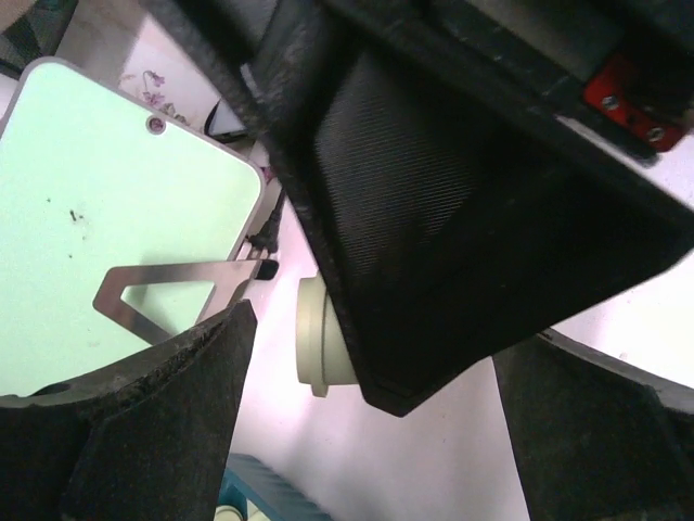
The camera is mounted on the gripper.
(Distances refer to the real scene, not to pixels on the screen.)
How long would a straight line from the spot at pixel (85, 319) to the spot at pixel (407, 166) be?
roughly 44.5 centimetres
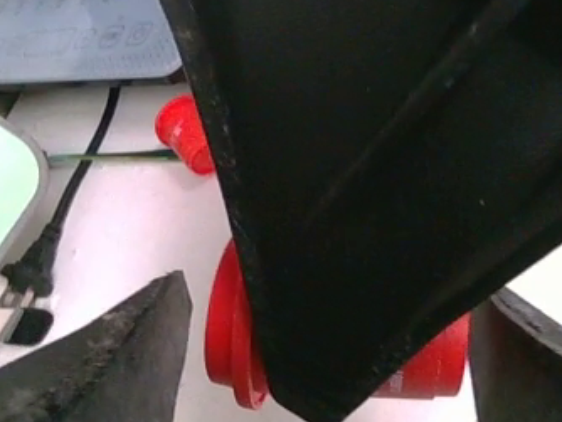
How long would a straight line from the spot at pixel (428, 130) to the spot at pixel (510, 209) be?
roughly 1.4 centimetres
